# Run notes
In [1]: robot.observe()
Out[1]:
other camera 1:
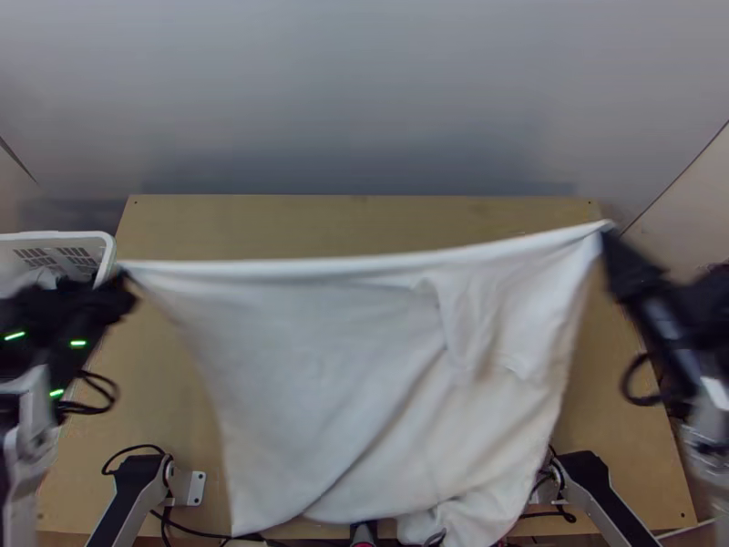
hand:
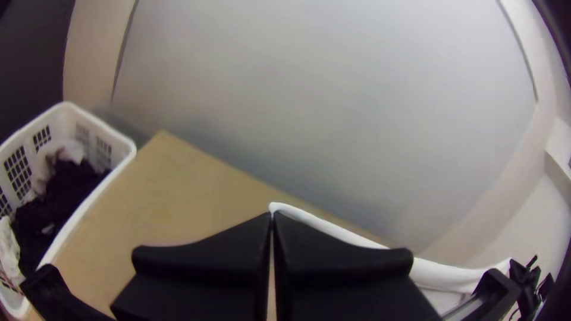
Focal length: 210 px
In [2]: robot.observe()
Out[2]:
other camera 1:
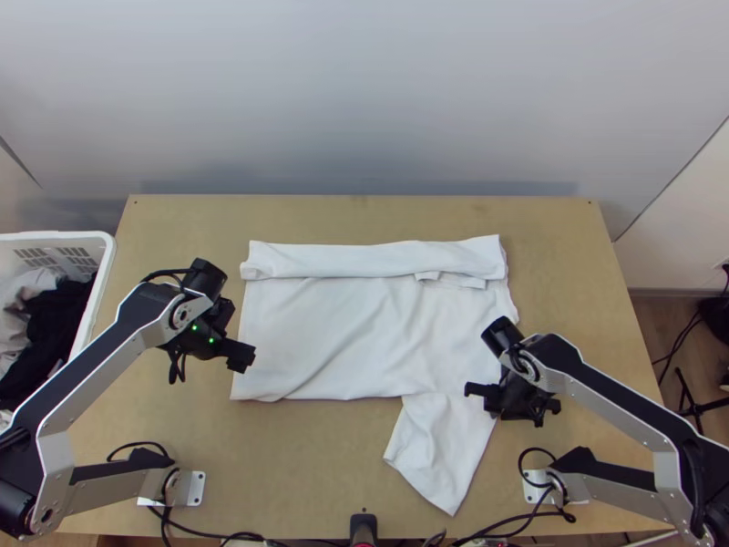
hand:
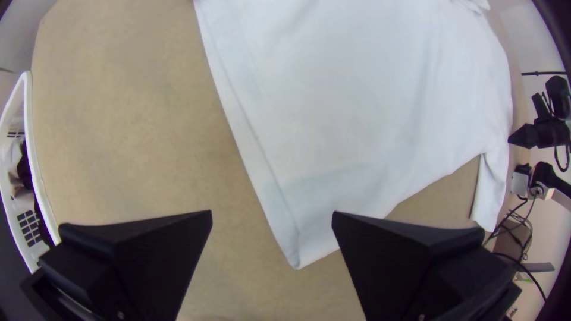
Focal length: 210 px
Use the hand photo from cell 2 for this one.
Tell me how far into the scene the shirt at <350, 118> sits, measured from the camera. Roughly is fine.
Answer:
Approximately 18 centimeters.
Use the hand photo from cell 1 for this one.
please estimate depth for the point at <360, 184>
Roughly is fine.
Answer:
Approximately 73 centimeters.
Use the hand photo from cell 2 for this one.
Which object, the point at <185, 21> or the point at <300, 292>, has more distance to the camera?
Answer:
The point at <300, 292>.
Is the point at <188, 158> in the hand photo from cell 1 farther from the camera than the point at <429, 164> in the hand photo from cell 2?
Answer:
Yes.
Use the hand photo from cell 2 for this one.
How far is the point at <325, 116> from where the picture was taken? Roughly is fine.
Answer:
Approximately 17 centimeters.
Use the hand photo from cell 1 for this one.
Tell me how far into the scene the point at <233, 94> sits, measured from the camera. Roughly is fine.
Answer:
Approximately 61 centimeters.
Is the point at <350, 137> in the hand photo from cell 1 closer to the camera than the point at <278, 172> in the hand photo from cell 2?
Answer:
No.
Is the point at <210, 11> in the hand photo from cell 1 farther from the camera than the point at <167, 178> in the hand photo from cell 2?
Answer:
Yes.
